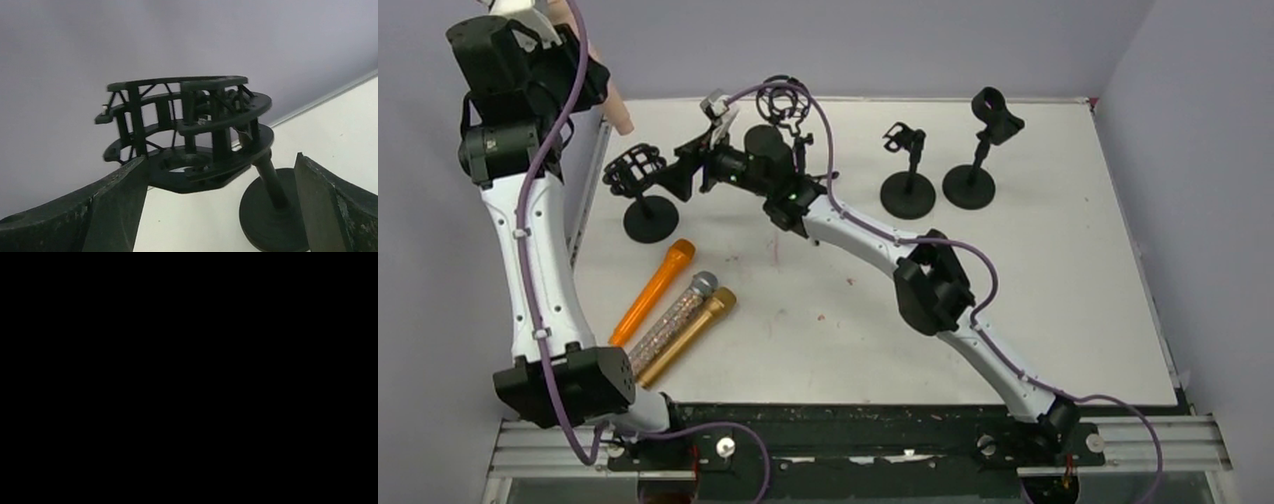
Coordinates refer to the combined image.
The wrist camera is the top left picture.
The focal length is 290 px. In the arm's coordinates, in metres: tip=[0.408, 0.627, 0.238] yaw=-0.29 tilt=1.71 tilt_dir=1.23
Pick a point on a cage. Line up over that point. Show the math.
Cage: pixel (187, 132)
Where the gripper would land: (224, 169)
Gap right in the image ~ -0.012 m
Gap up in the image ~ 0.009 m
Image right, in the arm's axes = (cos(yaw), sin(yaw)) = (cos(-0.29), sin(-0.29)) = (0.958, -0.286)
Image up, in the arm's axes = (-sin(yaw), cos(yaw)) = (0.286, 0.958)
Move = gap right * image right + gap up * image up = -0.012 * (0.958, -0.286) + 0.009 * (0.286, 0.958) = (-0.009, 0.012) m
New position = tip + move = (0.408, 0.627) + (-0.009, 0.012) = (0.399, 0.639) m
Distance to move = sqrt((-0.009)**2 + 0.012**2) = 0.015 m
Lined up to begin with (within 0.02 m)? 0.015 < 0.02, so yes
